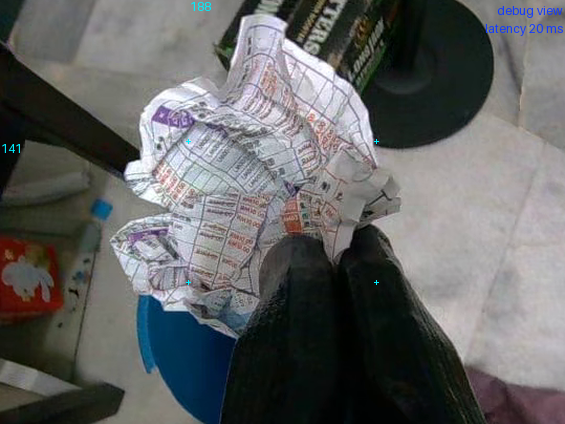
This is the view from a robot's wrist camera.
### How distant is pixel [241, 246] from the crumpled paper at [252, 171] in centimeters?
2.2 centimeters.

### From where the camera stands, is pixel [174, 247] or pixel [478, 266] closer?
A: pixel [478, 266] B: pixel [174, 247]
B

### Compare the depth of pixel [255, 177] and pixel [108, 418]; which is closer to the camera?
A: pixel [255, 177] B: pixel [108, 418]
A

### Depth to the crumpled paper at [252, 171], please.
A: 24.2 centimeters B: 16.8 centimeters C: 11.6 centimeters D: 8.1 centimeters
C

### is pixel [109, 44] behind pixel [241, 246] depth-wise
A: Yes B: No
A

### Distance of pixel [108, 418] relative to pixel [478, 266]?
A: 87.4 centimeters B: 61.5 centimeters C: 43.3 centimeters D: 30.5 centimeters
B

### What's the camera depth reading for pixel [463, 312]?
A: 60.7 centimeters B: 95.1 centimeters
A

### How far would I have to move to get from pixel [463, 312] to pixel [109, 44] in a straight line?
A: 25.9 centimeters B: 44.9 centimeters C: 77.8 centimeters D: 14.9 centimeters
C

